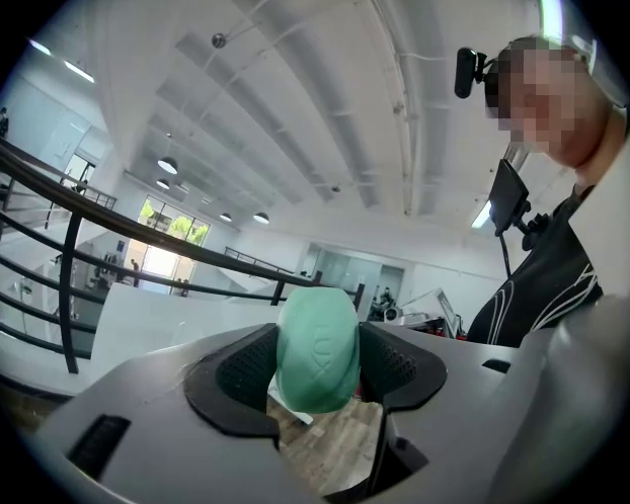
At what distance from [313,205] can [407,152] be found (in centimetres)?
402.3

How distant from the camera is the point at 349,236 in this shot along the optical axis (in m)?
4.81

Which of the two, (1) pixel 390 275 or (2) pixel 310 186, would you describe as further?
(1) pixel 390 275

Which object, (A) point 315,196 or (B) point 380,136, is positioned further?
(A) point 315,196

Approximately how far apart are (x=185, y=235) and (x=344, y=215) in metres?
7.20

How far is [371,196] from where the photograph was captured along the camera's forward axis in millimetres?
4282

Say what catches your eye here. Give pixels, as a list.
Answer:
- soap (317,348)

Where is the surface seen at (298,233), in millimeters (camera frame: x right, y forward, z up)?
(-637, 5794, 717)

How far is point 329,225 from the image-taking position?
5258 millimetres

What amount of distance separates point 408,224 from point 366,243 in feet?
4.51

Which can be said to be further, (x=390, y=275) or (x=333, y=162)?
(x=390, y=275)

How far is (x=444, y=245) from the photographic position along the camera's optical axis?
3.35 m

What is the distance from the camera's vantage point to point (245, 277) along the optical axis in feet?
21.94

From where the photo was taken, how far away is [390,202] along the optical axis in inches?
162.93

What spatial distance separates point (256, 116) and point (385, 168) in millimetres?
3062

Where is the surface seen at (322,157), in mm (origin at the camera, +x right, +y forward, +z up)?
(192, 3493, 2386)

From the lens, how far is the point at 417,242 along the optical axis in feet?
12.31

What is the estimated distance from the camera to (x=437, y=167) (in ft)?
7.50
